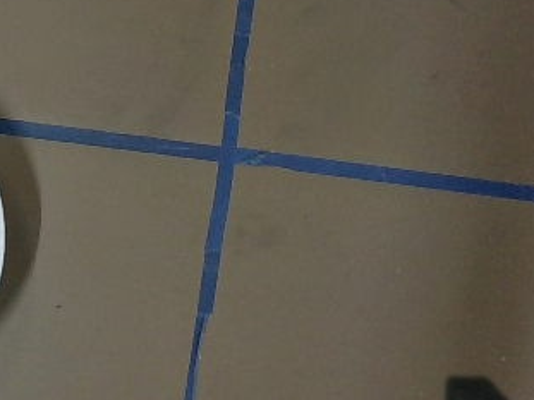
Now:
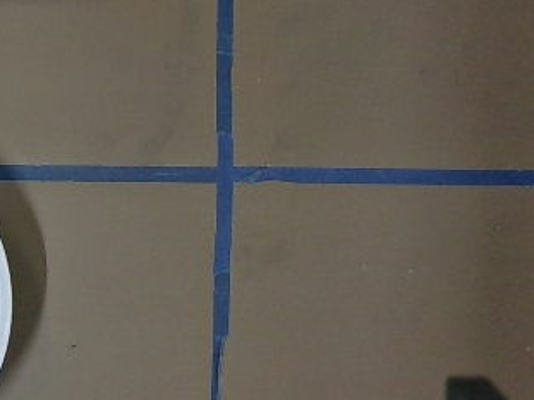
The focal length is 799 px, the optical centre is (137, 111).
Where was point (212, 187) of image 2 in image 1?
[213, 166]
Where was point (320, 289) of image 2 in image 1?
[307, 277]
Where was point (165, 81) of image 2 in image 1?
[180, 55]
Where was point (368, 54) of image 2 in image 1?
[383, 51]
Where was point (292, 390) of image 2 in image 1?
[268, 373]
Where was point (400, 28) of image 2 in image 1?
[419, 30]
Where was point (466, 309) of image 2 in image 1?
[447, 314]
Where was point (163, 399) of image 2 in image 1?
[141, 367]
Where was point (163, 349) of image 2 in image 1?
[147, 319]
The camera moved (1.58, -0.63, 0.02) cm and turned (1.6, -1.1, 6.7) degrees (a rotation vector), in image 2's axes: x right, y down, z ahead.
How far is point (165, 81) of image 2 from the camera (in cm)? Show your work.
Match in image 1: (180, 55)
Lens distortion: small
With the camera's turn undone = (180, 55) rotated by (-1.6, 1.1, -6.7) degrees = (190, 72)
Shift in x = 190 − 165 = 25 px
Pixels from centre = 190 − 137 = 53 px
Depth = (focal length × move right − pixels from centre × move ahead) / shift = (799 × 1.58 − 53 × 0.02) / 25 = (1262.42 − 1.06) / 25 = 1261.36 / 25 = 50.5 cm
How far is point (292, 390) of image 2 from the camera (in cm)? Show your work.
Match in image 1: (268, 373)
Lens distortion: small
With the camera's turn undone = (268, 373) rotated by (-1.6, 1.1, -6.7) degrees = (317, 381)
Shift in x = 317 − 292 = 25 px
Pixels from centre = 317 − 137 = 180 px
Depth = (focal length × move right − pixels from centre × move ahead) / shift = (799 × 1.58 − 180 × 0.02) / 25 = (1262.42 − 3.6) / 25 = 1258.82 / 25 = 50.4 cm
